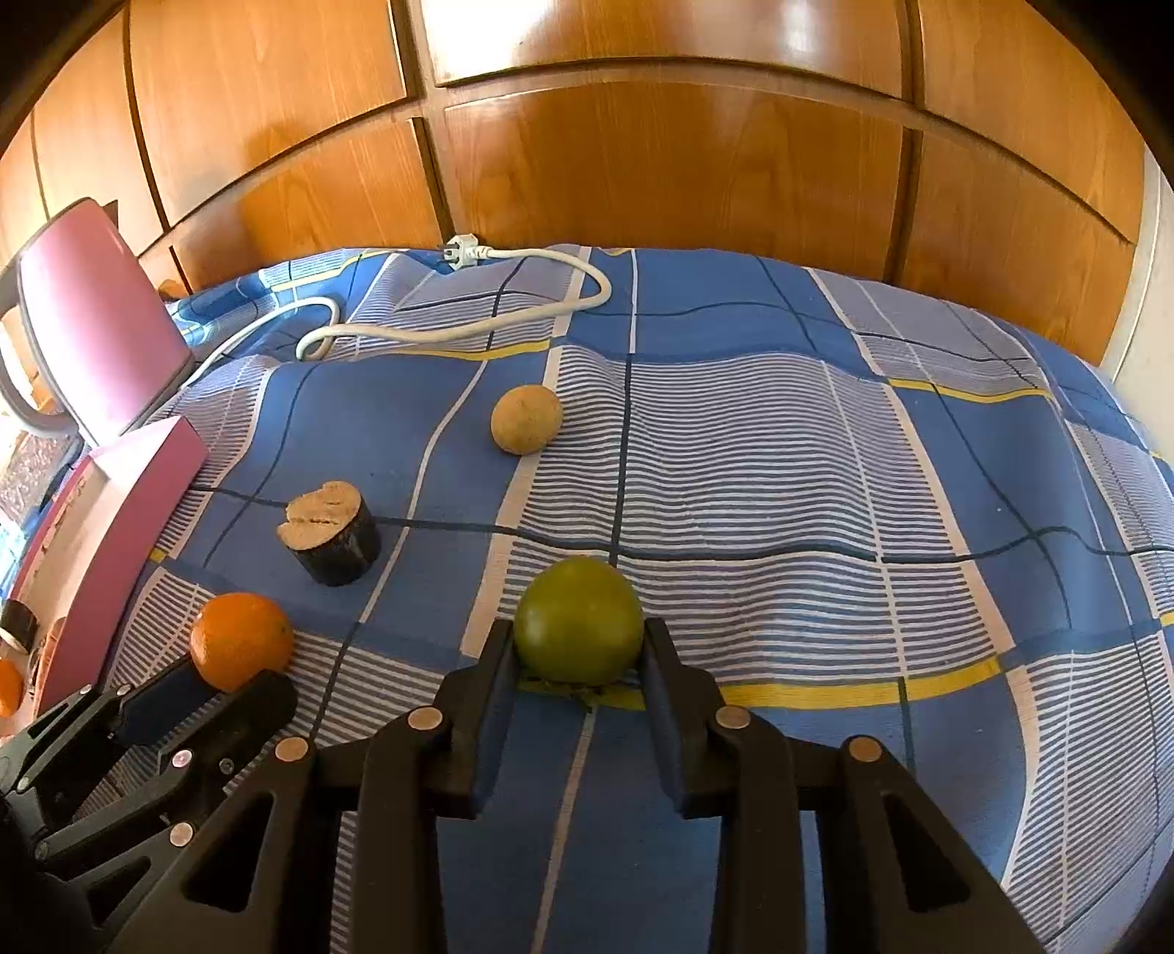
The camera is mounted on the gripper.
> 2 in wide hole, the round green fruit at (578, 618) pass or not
yes
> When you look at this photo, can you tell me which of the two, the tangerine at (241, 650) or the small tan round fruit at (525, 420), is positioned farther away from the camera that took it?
The small tan round fruit is further away.
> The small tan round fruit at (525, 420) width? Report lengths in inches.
Just about 1.2 in.
